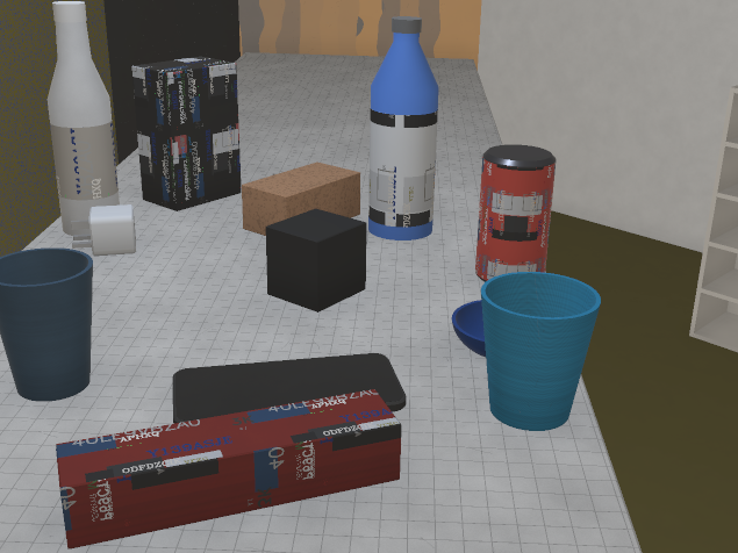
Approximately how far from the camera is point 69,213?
0.95 metres

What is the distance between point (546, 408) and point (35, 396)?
35.4 centimetres

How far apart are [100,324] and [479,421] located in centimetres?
33.2

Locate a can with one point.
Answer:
(514, 210)

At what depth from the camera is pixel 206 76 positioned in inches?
39.92

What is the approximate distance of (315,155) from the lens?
1.27m

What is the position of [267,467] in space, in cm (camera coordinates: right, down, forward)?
(-5.8, 11.0, 52.6)

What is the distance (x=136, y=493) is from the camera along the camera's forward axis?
1.648 feet

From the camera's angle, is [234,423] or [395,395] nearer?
[234,423]

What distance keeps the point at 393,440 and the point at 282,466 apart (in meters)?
0.07

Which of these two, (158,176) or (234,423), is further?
(158,176)

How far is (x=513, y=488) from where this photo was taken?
557mm

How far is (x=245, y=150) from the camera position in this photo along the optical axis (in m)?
1.28

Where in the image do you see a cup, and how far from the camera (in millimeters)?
(44, 318), 615 millimeters

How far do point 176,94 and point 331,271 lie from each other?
32.8cm

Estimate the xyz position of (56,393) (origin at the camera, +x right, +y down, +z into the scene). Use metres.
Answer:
(-0.219, 0.082, 0.644)

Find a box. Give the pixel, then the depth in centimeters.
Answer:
[300,195], 94.4 centimeters

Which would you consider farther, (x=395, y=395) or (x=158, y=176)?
(x=158, y=176)

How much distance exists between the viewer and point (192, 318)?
77.4cm

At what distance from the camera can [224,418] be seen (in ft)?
1.81
